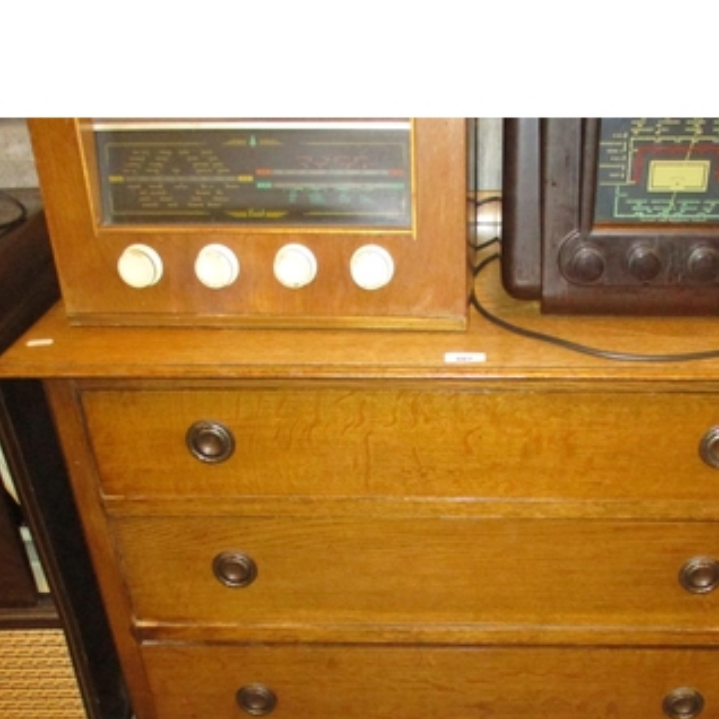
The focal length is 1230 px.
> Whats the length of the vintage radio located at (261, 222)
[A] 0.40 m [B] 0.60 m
[A] 0.40 m
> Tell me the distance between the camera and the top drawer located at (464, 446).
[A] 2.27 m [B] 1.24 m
[B] 1.24 m
